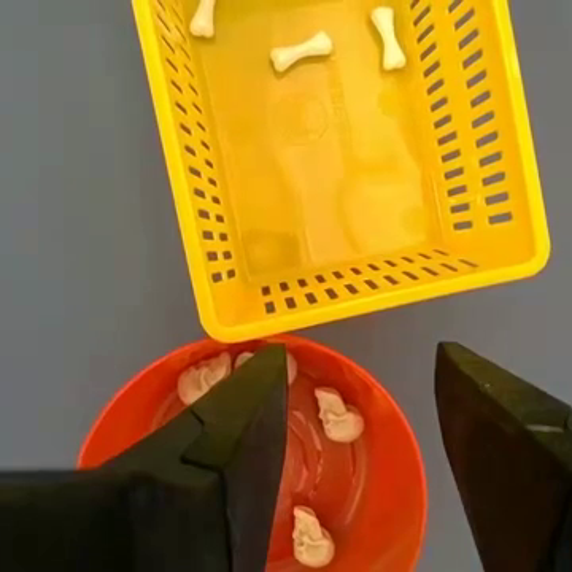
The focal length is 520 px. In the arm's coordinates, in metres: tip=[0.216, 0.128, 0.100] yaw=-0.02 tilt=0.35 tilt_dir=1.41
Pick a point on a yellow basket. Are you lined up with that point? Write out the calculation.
Yellow basket: at (342, 145)
Spot straight below the gripper: (327, 328)
Gap right in the image ~ 0.005 m
Gap up in the image ~ 0.075 m
Image right, in the arm's axes = (cos(yaw), sin(yaw)) = (cos(-0.02), sin(-0.02)) = (1.000, -0.020)
Image up, in the arm's axes = (-sin(yaw), cos(yaw)) = (0.020, 1.000)
Move = gap right * image right + gap up * image up = 0.005 * (1.000, -0.020) + 0.075 * (0.020, 1.000) = (0.007, 0.075) m
Target = tip + move = (0.216, 0.128) + (0.007, 0.075) = (0.223, 0.203) m
Length of the move = sqrt(0.007**2 + 0.075**2) = 0.075 m
Lined up (within 0.02 m)? 0.075 >= 0.02, so no
